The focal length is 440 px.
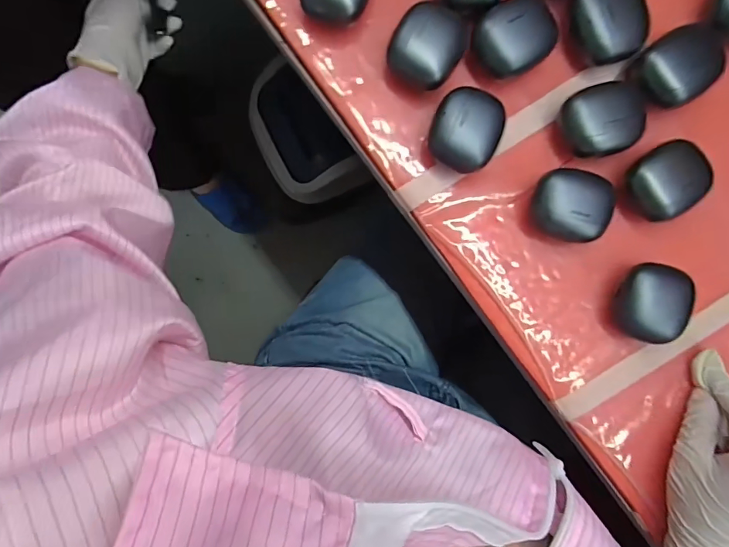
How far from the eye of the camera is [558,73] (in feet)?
1.16

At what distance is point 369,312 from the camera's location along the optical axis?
48.9 cm

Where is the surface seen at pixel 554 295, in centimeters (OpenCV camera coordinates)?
(14.6, 1.8, 35.2)

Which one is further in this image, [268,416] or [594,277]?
[594,277]

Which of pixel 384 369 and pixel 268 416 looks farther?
pixel 384 369

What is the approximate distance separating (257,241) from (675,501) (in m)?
0.90

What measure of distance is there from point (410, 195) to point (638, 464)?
278 mm

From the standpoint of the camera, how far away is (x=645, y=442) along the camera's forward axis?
1.147ft

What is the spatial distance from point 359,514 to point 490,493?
124 millimetres

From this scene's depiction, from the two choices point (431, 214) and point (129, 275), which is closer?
point (129, 275)

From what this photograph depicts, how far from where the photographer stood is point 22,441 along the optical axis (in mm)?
150

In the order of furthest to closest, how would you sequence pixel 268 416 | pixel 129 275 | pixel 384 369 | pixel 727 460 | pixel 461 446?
pixel 384 369, pixel 727 460, pixel 461 446, pixel 129 275, pixel 268 416

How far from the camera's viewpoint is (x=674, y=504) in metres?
0.33

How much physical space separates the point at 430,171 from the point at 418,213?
0.03 metres

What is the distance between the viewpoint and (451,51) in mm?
328

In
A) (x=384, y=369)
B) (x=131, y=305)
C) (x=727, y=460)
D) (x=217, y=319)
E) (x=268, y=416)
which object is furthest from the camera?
(x=217, y=319)

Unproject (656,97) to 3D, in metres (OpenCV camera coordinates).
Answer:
(0.209, -0.126, 0.342)

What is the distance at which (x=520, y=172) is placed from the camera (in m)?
0.35

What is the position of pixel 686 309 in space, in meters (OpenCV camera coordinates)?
(0.227, 0.027, 0.327)

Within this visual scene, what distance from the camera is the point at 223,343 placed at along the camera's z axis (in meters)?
1.07

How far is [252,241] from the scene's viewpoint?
3.456ft

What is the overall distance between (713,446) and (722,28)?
299mm

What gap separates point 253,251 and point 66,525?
95.4 centimetres
